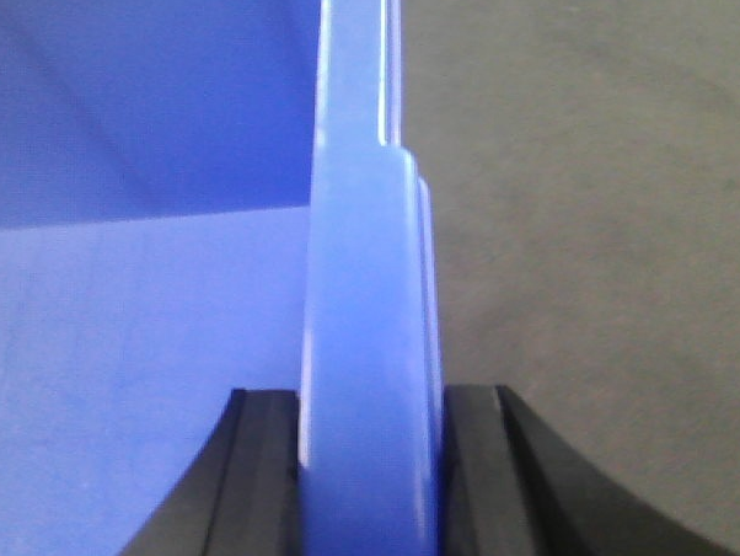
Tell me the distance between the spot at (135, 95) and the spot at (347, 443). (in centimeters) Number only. 20.2
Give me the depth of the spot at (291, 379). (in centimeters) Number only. 28.5
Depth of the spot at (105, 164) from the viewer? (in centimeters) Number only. 28.5
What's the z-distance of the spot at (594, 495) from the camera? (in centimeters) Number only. 7.8
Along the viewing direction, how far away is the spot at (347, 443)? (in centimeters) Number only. 9.1
